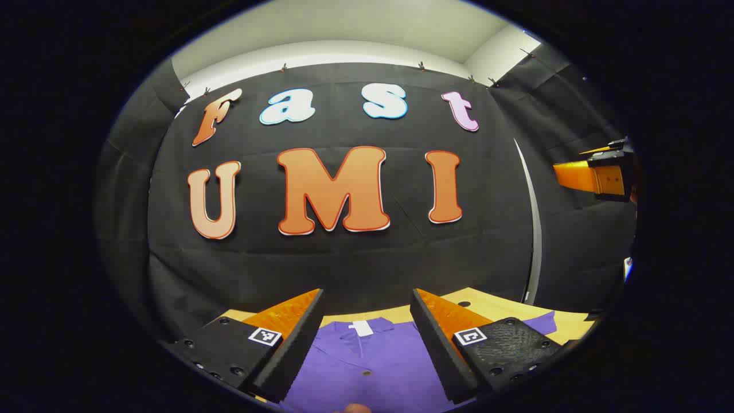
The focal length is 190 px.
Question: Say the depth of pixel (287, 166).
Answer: about 592 mm

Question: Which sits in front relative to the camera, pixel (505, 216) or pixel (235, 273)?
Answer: pixel (235, 273)

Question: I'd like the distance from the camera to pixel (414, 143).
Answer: about 686 mm

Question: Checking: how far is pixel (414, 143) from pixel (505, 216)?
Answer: about 617 mm

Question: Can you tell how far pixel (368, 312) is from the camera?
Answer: about 652 mm

